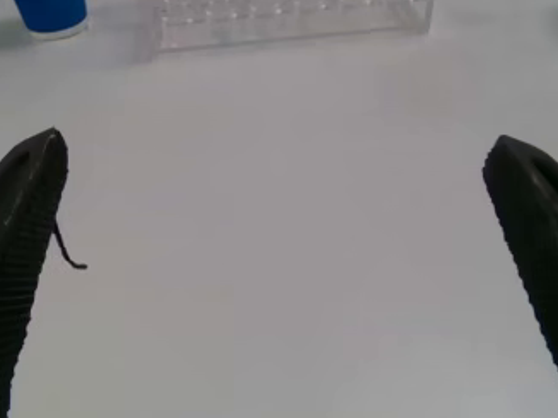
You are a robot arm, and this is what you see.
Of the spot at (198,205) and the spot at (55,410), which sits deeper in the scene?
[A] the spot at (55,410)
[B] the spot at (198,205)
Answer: B
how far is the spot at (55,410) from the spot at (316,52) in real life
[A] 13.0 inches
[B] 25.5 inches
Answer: A
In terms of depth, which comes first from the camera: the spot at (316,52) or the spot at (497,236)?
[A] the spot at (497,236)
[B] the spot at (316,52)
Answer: A
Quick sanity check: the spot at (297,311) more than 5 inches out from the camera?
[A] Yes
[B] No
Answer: A
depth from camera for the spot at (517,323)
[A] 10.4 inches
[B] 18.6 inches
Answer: A
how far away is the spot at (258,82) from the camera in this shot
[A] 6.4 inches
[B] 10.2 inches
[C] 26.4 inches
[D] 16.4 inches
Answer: D
